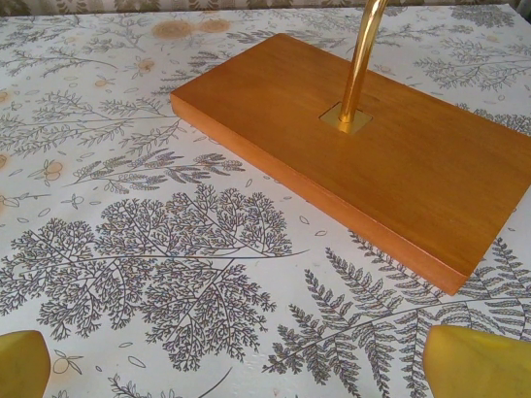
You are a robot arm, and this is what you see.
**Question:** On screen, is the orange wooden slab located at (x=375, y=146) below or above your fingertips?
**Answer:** The orange wooden slab located at (x=375, y=146) appears above the fingertips in the photo.

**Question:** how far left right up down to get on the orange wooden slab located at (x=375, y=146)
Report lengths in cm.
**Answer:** 8.6 cm to the right and 0.7 cm up to line up with the orange wooden slab located at (x=375, y=146).

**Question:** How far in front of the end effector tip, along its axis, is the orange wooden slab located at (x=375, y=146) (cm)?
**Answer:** 14.9 cm from the fingertips.

